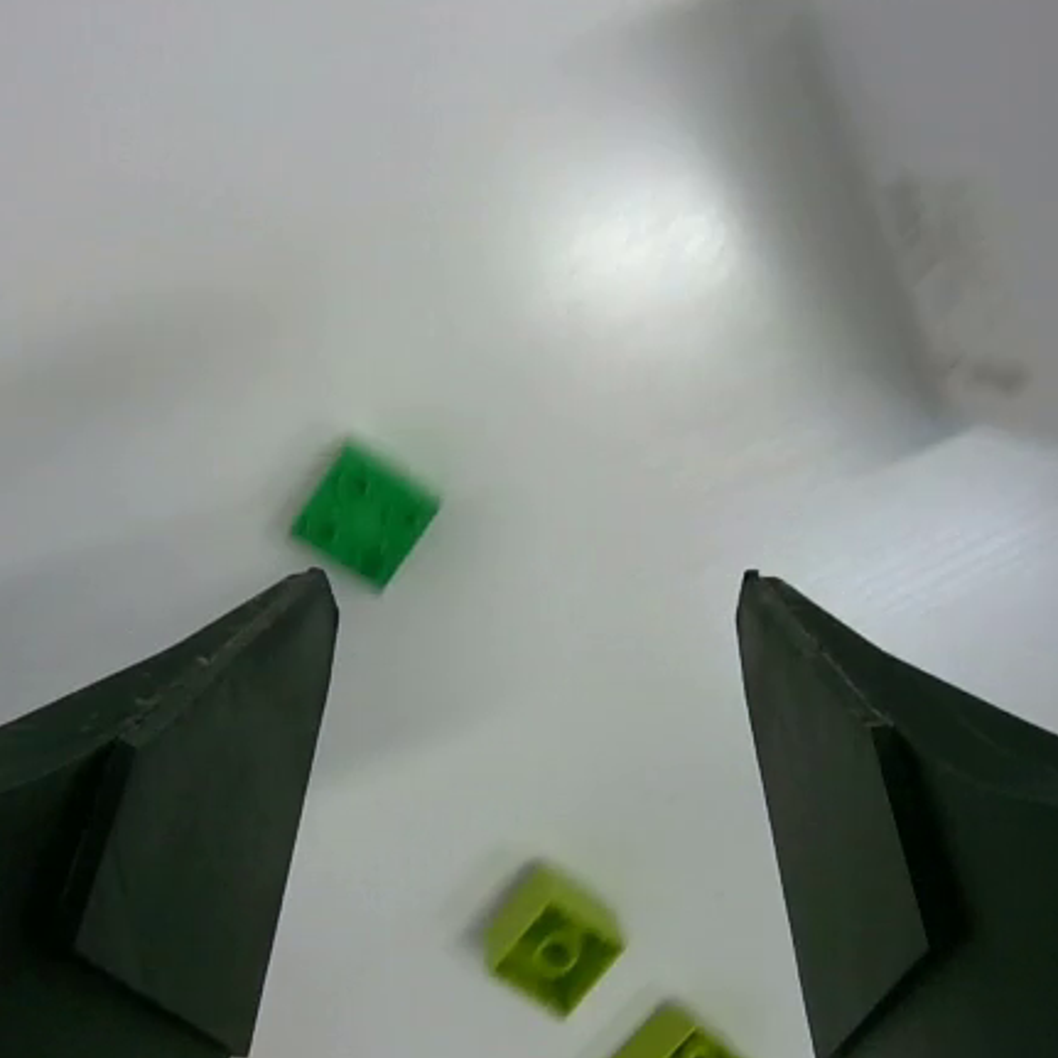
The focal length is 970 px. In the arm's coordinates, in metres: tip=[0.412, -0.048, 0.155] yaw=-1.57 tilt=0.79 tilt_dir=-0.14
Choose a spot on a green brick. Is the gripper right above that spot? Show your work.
Green brick: at (553, 941)
Where the gripper would land: (490, 498)
Offset right in the picture ≈ 0.016 m
Offset up in the picture ≈ -0.136 m
Picture right, in the arm's axes = (cos(yaw), sin(yaw)) = (cos(-1.57), sin(-1.57)) = (0.001, -1.000)
Picture up, in the arm's axes = (-sin(yaw), cos(yaw)) = (1.000, 0.001)
Move = offset right · picture right + offset up · picture up = 0.016 · (0.001, -1.000) + (-0.136) · (1.000, 0.001) = (-0.136, -0.016) m
Target = tip + move = (0.412, -0.048) + (-0.136, -0.016) = (0.276, -0.064) m
Length of the move = √((-0.136)² + (-0.016)²) = 0.137 m
Lined up (within 0.02 m)? 0.137 ≥ 0.02, so no
